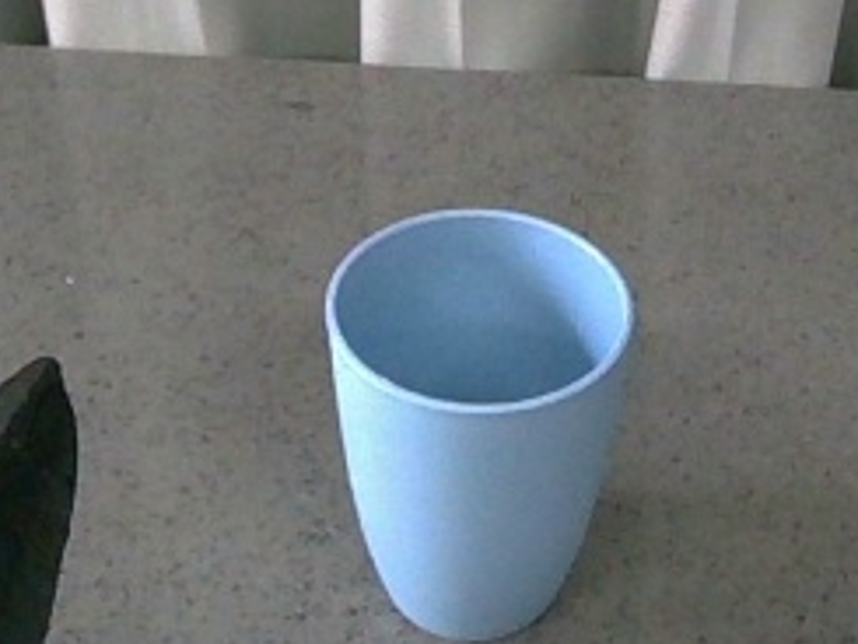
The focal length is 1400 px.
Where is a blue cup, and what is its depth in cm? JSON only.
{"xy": [481, 414], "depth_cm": 32.7}
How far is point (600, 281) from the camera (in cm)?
37.8
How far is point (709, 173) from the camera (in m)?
0.60
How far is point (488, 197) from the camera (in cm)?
58.0
